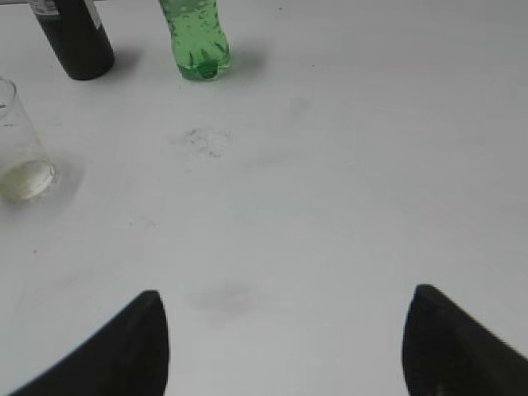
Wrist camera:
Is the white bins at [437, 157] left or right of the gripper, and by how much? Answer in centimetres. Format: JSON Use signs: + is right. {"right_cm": null}
